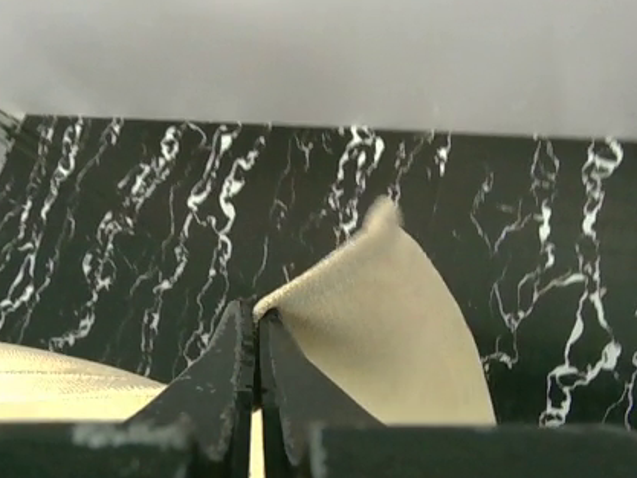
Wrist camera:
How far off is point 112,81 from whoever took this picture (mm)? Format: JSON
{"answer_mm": 653}
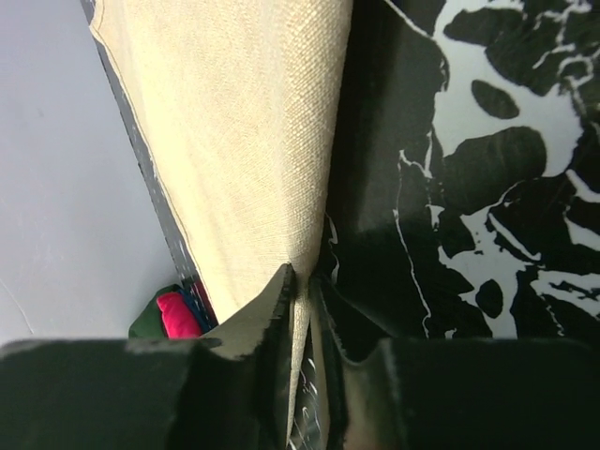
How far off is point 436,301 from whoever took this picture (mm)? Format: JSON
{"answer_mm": 96}
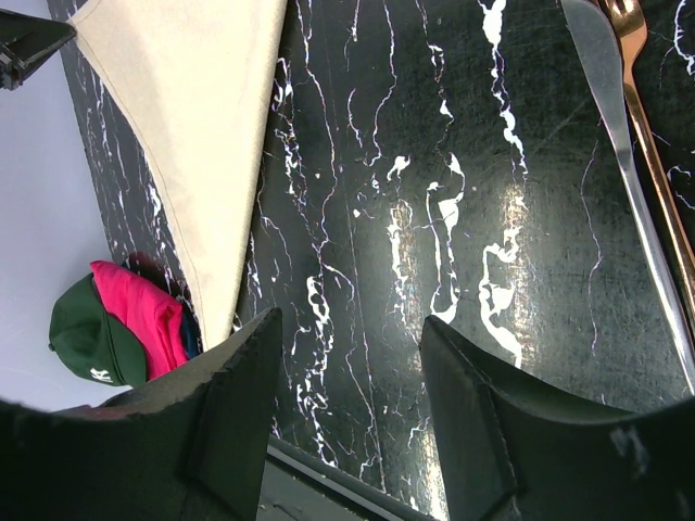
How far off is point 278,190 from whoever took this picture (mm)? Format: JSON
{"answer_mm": 383}
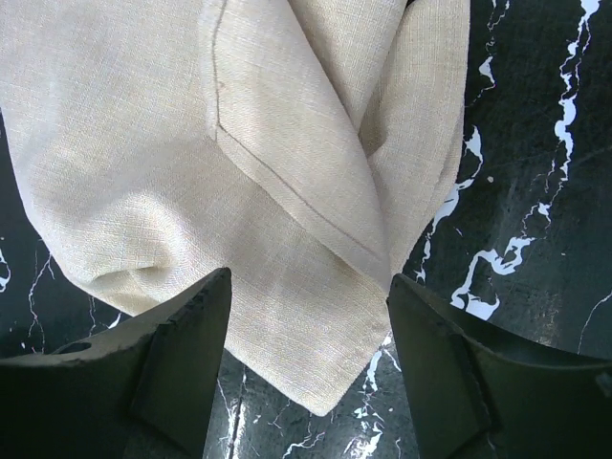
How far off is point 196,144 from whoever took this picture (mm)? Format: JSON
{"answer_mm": 199}
